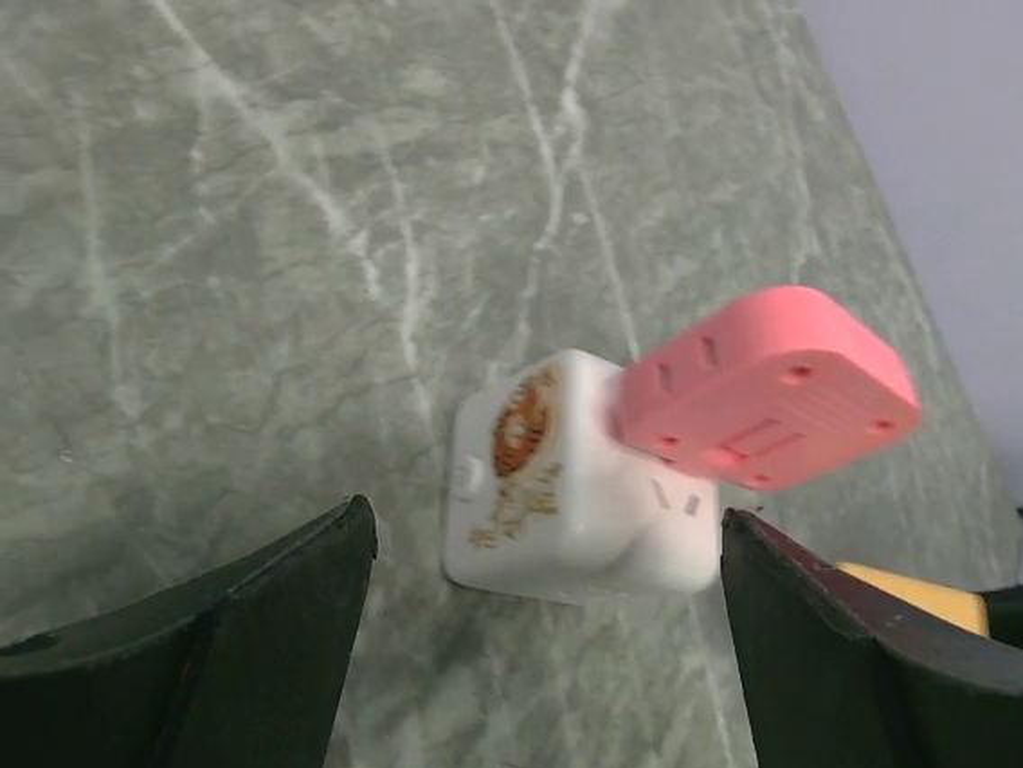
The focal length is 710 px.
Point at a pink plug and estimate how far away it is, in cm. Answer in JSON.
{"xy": [775, 392], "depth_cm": 15.3}
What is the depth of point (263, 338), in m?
0.179
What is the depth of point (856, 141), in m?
0.569
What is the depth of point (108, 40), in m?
0.170
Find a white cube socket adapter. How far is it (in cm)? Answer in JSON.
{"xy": [566, 514], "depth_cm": 16.4}
